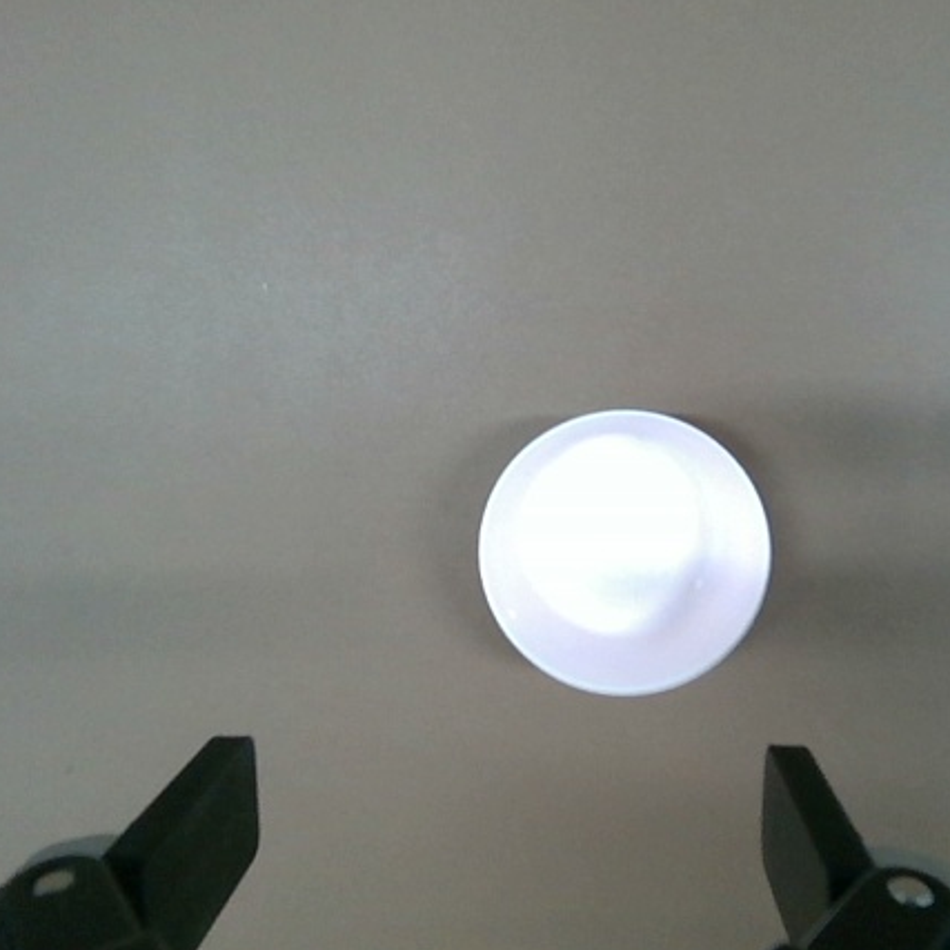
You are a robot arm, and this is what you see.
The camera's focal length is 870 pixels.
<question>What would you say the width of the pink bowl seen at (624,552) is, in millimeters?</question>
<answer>125 millimeters</answer>
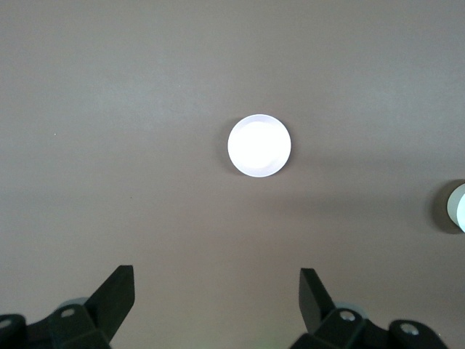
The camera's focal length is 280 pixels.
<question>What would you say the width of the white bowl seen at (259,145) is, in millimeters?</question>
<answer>124 millimeters</answer>
